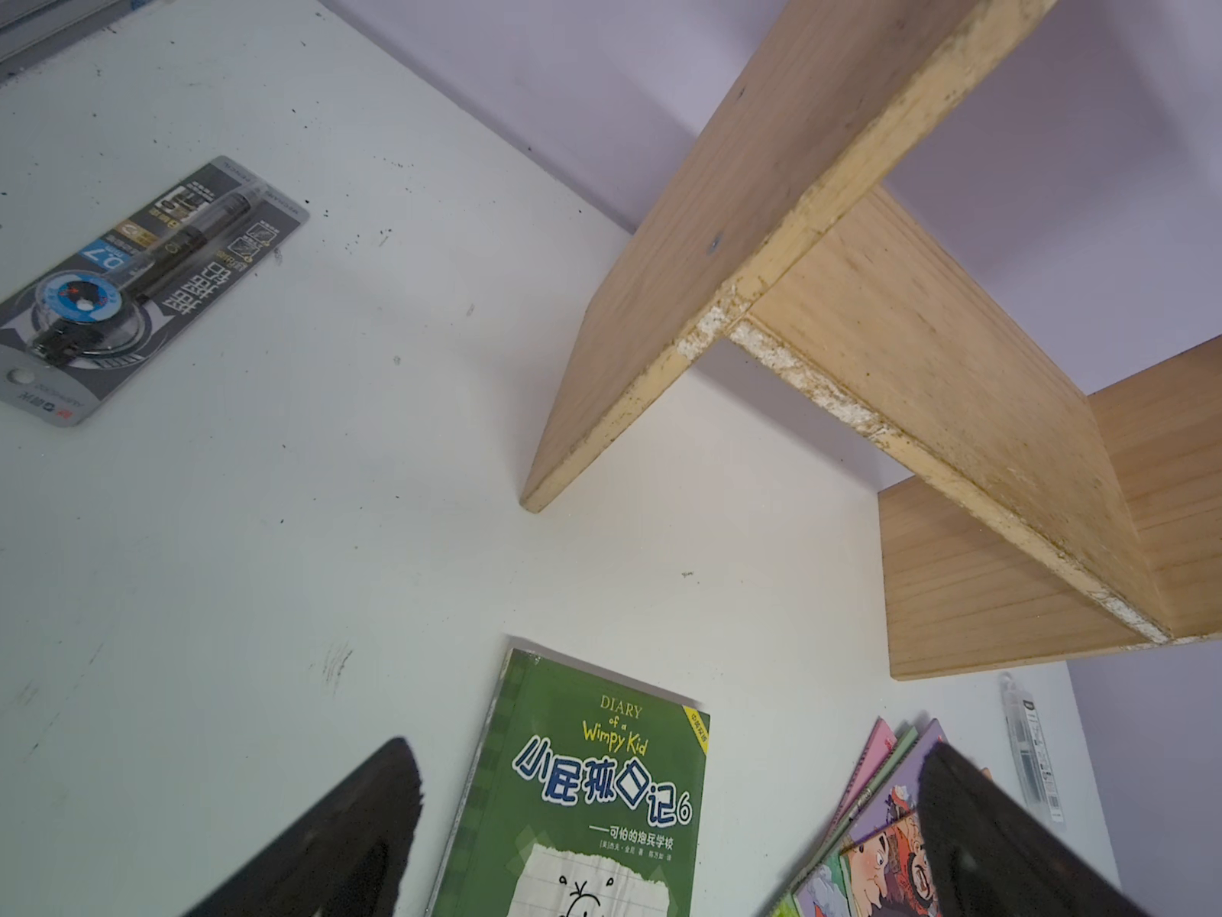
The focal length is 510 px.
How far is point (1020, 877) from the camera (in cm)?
6.7
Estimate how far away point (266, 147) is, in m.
0.348
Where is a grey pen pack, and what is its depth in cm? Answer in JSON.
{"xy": [72, 335], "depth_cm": 25.0}
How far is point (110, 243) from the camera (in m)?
0.275
